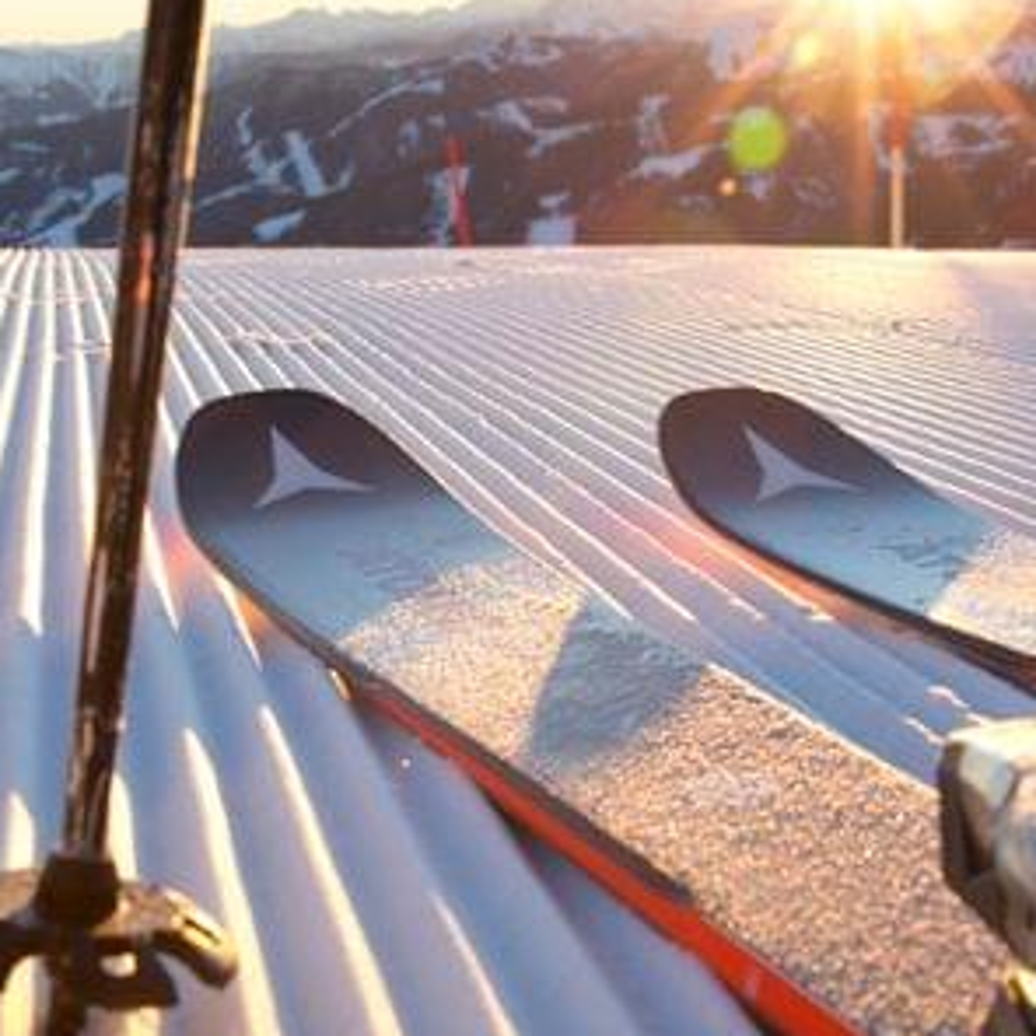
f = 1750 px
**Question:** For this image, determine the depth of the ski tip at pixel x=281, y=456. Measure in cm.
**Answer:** approximately 89.1 cm

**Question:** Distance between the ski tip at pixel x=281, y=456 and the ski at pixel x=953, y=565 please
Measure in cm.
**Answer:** approximately 33.4 cm

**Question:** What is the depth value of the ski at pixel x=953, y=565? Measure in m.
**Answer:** approximately 0.818 m

